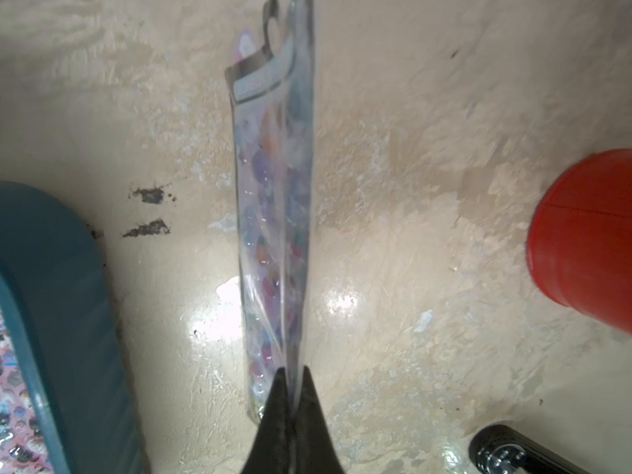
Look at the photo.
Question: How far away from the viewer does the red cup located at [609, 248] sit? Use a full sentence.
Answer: Relative to the camera, the red cup located at [609, 248] sits at a depth of 5.3 in.

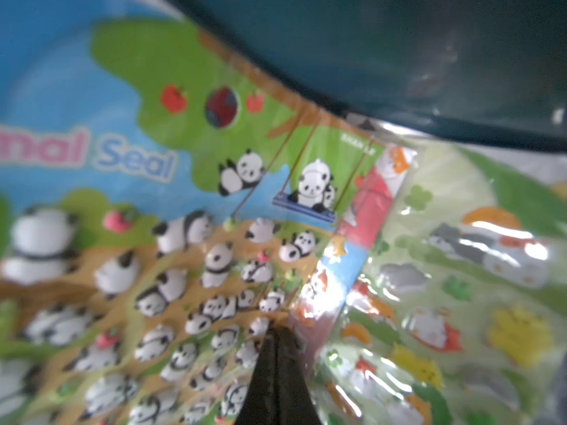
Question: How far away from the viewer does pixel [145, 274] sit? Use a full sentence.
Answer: Relative to the camera, pixel [145, 274] sits at a depth of 2.5 in.

